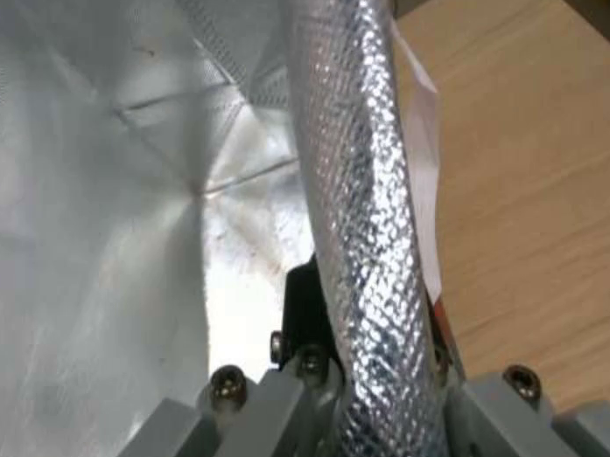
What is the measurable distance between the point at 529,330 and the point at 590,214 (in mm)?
95

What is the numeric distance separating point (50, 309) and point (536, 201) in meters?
0.371

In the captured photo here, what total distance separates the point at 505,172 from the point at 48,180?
373 millimetres

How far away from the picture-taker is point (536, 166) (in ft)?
1.277

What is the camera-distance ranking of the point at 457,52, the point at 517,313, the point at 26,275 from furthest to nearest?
the point at 457,52 → the point at 517,313 → the point at 26,275

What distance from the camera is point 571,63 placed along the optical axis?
1.434ft

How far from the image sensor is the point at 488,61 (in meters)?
0.503

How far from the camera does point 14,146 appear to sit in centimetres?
21.7

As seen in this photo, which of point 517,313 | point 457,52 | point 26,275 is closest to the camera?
point 26,275

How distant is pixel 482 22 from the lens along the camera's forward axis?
1.801ft

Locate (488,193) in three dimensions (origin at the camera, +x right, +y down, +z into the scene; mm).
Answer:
(174, -25, 400)

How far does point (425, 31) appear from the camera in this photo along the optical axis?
0.603 metres

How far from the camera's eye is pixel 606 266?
12.28 inches

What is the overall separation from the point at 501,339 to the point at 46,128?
0.320 metres

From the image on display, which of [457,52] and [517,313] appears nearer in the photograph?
[517,313]

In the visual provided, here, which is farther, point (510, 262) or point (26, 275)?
point (510, 262)

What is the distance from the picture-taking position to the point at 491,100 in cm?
46.4

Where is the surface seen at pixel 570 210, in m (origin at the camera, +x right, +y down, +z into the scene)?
(0.222, -0.011, 0.351)

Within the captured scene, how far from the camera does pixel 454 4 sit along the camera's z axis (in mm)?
604

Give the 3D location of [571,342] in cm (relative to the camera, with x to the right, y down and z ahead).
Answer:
(18.9, 6.1, 29.6)

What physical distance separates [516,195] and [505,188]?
14 millimetres
